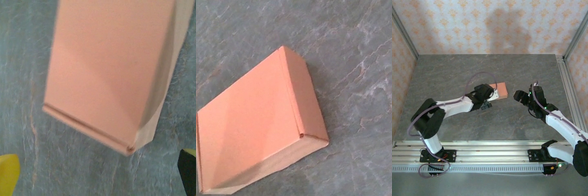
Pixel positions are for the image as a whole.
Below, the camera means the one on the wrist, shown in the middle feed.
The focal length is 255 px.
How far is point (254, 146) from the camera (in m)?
0.24
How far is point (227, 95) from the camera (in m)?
0.28
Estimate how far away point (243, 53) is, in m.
0.36
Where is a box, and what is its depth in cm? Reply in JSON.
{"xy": [255, 131], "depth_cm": 24.7}
